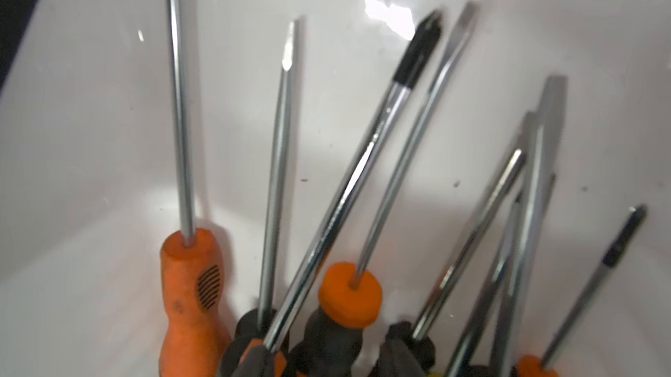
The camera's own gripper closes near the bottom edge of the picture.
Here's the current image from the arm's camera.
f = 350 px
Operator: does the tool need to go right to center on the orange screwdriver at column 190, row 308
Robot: no
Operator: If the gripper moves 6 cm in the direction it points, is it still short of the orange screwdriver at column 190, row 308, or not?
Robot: no
